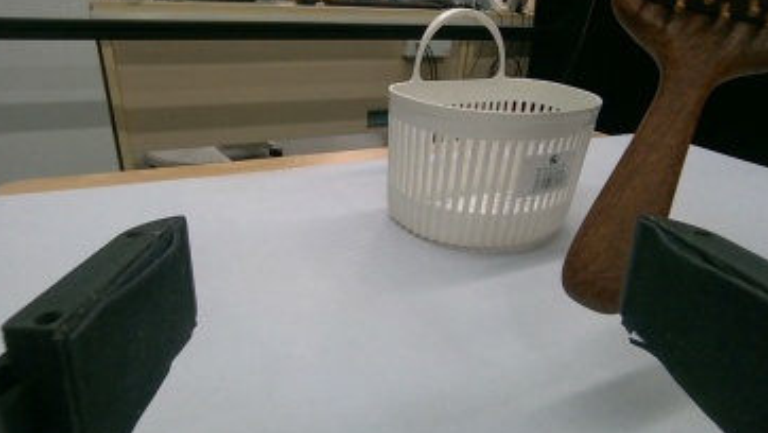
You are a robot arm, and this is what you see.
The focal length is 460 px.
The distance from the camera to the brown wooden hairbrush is 0.181 m.
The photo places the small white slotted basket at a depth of 0.290 m.
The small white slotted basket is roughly 0.139 m across.
